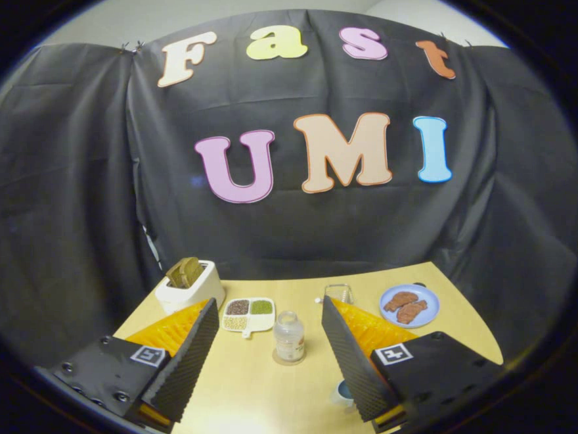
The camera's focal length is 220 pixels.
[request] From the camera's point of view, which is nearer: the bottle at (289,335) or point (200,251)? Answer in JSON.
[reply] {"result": "bottle at (289,335)"}
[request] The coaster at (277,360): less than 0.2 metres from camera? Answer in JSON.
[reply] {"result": false}
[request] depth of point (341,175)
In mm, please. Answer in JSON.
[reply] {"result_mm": 735}
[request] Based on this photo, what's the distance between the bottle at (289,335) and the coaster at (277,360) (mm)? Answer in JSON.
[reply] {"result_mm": 158}
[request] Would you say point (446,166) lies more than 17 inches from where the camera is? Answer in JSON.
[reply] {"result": true}
